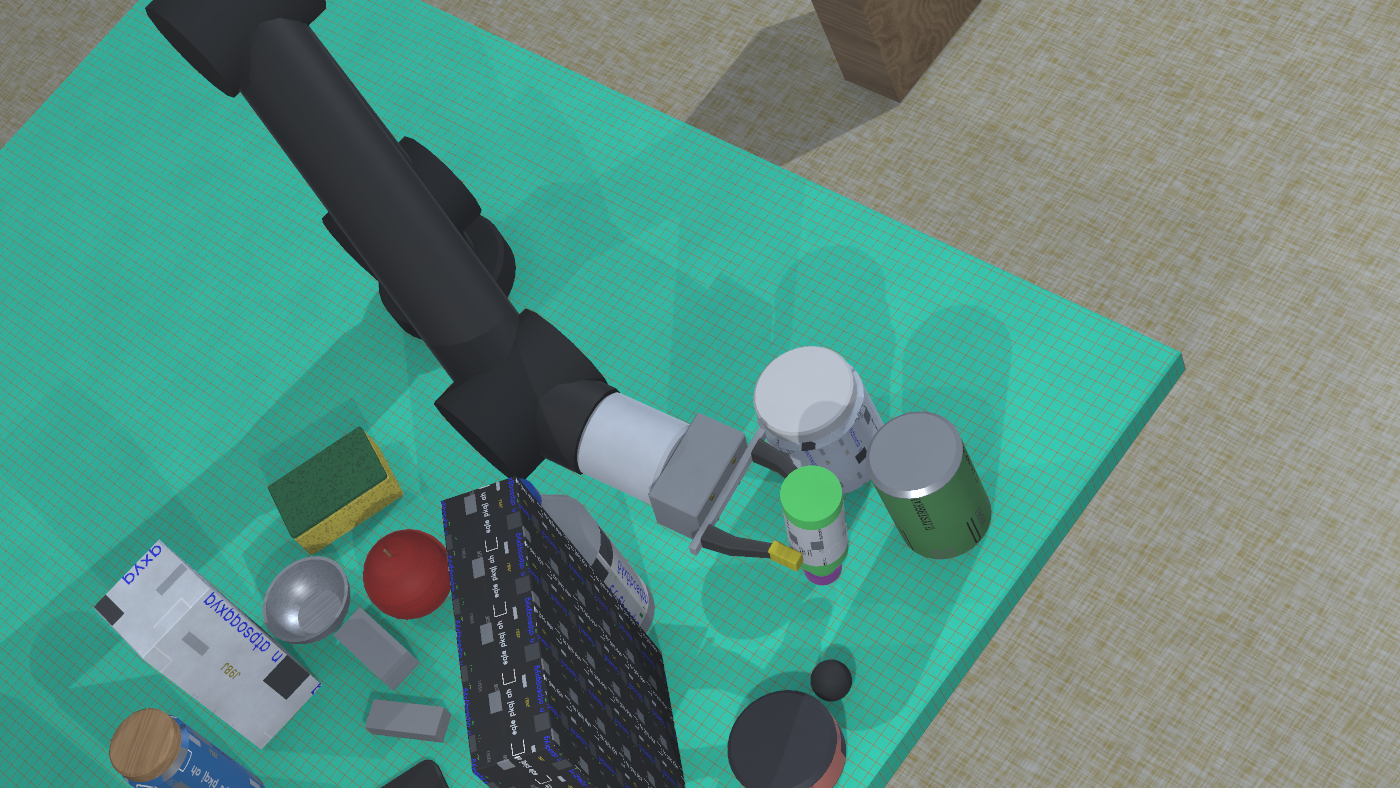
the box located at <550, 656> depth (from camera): 1.40 metres
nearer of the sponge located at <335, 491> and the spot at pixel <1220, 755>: The sponge located at <335, 491>
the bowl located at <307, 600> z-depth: 1.84 metres
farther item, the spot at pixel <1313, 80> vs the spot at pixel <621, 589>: The spot at pixel <1313, 80>
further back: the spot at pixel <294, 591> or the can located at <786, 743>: The spot at pixel <294, 591>
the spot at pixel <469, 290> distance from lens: 1.65 metres
